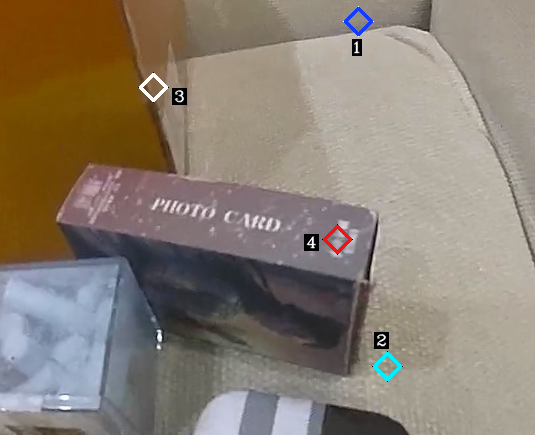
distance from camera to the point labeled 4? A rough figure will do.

13 cm.

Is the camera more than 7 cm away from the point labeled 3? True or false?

True.

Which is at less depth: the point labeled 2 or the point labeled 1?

The point labeled 2.

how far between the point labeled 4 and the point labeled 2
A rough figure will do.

6 cm.

